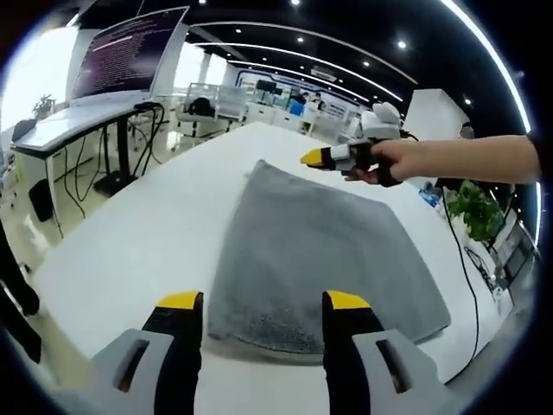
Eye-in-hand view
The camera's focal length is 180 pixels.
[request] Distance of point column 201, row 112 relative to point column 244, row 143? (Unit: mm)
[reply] 2246 mm
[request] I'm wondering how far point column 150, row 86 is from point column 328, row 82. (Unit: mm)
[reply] 6467 mm
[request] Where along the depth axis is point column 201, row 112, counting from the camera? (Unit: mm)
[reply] 2230 mm
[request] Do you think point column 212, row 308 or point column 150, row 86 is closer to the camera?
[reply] point column 212, row 308
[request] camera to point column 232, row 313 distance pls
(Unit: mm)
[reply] 136 mm
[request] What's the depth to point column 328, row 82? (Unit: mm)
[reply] 4798 mm
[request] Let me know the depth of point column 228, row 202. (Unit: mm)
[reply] 268 mm
